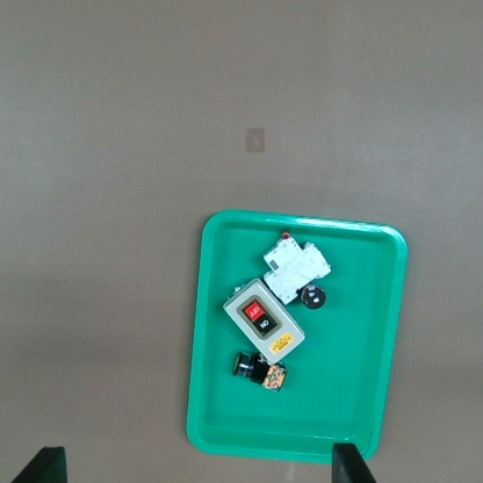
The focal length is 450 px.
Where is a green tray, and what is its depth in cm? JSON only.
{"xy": [331, 399], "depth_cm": 62.8}
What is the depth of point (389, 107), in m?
0.568
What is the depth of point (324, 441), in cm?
63.4
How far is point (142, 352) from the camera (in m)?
0.621
